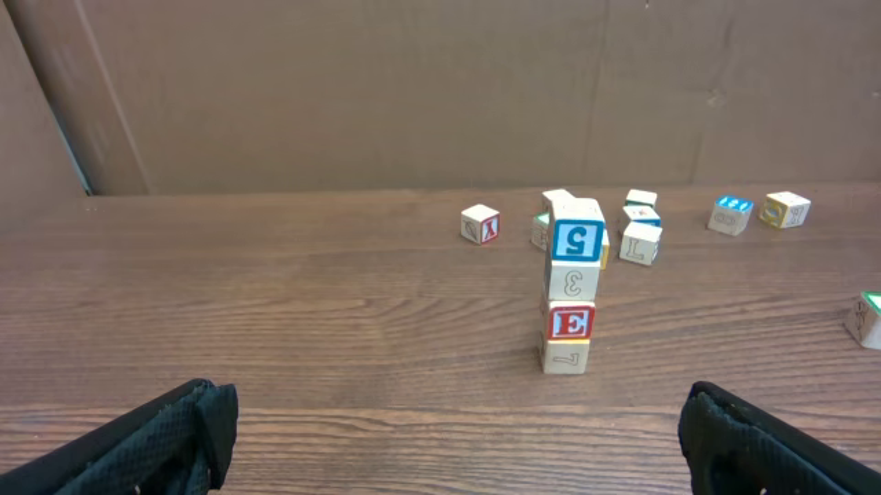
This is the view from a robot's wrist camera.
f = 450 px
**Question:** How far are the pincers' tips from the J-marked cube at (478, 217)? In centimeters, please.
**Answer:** 38.4 cm.

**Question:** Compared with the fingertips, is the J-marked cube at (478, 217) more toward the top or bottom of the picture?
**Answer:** Top.

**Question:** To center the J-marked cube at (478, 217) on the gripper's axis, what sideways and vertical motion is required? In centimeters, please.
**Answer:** Right by 3.7 cm and down by 10.7 cm.

